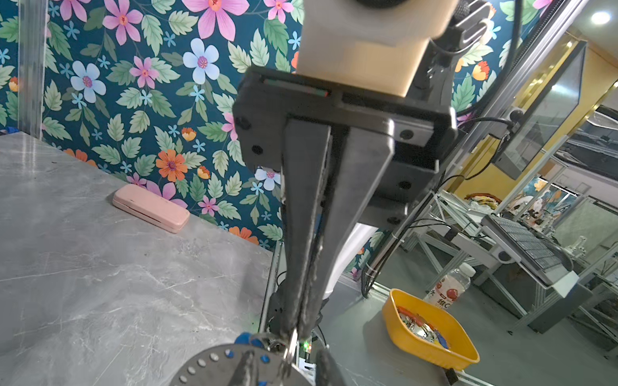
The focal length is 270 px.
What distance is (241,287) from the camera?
0.576m

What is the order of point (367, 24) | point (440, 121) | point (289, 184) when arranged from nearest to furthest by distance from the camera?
point (367, 24), point (289, 184), point (440, 121)

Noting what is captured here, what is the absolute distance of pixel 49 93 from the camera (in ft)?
2.143

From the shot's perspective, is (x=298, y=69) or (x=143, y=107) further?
(x=143, y=107)

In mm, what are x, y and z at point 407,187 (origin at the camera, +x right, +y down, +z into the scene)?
(52, -2, 149)

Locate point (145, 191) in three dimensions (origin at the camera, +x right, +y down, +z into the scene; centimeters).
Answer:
(-40.6, -0.2, 62.8)

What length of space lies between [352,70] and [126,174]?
81.5 cm

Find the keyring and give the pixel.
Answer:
(190, 385)

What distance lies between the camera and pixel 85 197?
558 millimetres

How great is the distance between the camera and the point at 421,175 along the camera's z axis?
0.457 ft

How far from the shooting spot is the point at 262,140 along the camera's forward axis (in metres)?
0.135

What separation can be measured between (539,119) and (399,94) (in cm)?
61.1

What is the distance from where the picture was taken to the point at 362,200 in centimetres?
10.8

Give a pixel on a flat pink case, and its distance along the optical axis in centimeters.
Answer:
(151, 208), 59.5 centimeters

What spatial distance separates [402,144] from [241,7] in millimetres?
613

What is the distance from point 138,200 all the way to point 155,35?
360mm

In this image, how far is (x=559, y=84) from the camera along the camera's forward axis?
20.47 inches

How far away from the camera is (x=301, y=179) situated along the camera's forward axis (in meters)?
0.109

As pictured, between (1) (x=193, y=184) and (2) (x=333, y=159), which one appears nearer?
(2) (x=333, y=159)
